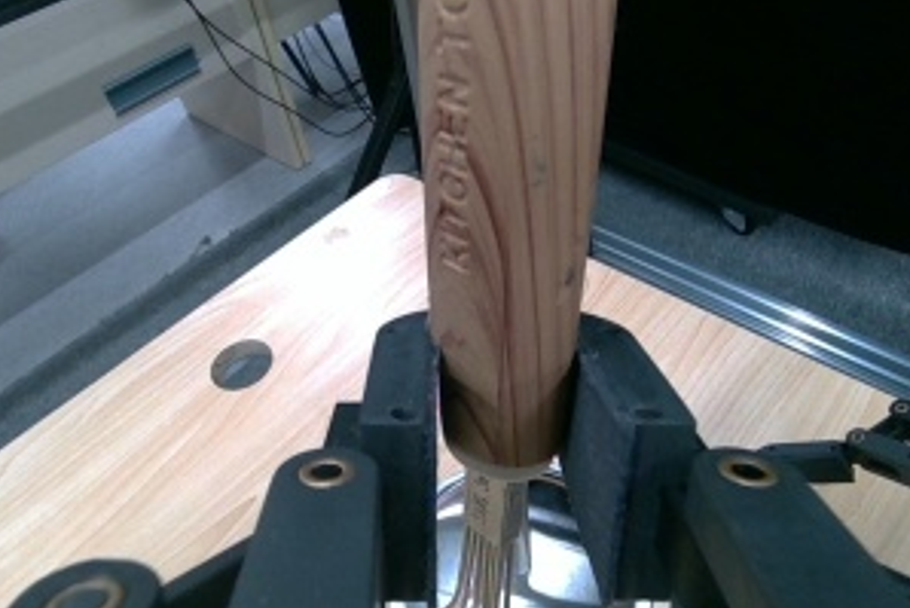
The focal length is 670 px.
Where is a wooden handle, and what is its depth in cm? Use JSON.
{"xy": [514, 16], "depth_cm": 6.8}
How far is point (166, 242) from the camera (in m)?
1.581
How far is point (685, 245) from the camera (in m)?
1.361
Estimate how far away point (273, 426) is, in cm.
46.8
